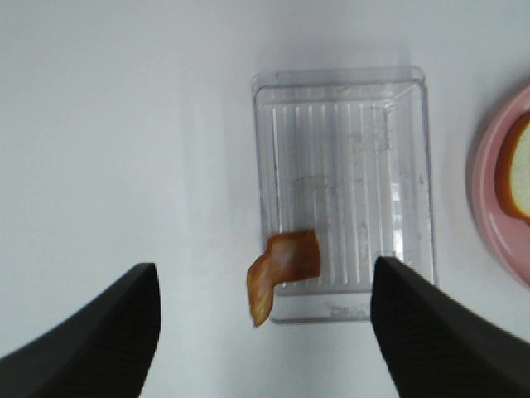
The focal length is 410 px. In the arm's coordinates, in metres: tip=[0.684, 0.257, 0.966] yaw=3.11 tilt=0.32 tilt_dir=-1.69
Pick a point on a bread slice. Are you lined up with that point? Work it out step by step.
Bread slice: at (512, 170)
Where the gripper would land: (249, 204)
Offset right in the image ≈ 0.215 m
Offset up in the image ≈ 0.035 m
Image right, in the arm's axes = (cos(yaw), sin(yaw)) = (cos(3.11), sin(3.11)) = (-1.000, 0.032)
Image up, in the arm's axes = (-sin(yaw), cos(yaw)) = (-0.032, -1.000)
Move = offset right × image right + offset up × image up = 0.215 × (-1.000, 0.032) + 0.035 × (-0.032, -1.000) = (-0.216, -0.028) m
New position = tip + move = (0.684, 0.257) + (-0.216, -0.028) = (0.468, 0.229) m
Distance to move = √((-0.216)² + (-0.028)²) = 0.218 m
Lined up (within 0.02 m)? 0.218 ≥ 0.02, so no
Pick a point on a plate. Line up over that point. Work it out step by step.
Plate: at (505, 232)
Where the gripper would land: (249, 204)
Offset right in the image ≈ 0.223 m
Offset up in the image ≈ -0.020 m
Image right, in the arm's axes = (cos(yaw), sin(yaw)) = (cos(3.11), sin(3.11)) = (-1.000, 0.032)
Image up, in the arm's axes = (-sin(yaw), cos(yaw)) = (-0.032, -1.000)
Move = offset right × image right + offset up × image up = 0.223 × (-1.000, 0.032) + (-0.020) × (-0.032, -1.000) = (-0.222, 0.027) m
New position = tip + move = (0.684, 0.257) + (-0.222, 0.027) = (0.462, 0.284) m
Distance to move = √((-0.222)² + 0.027²) = 0.224 m
Lined up before the move (within 0.02 m)? 0.224 ≥ 0.02, so no
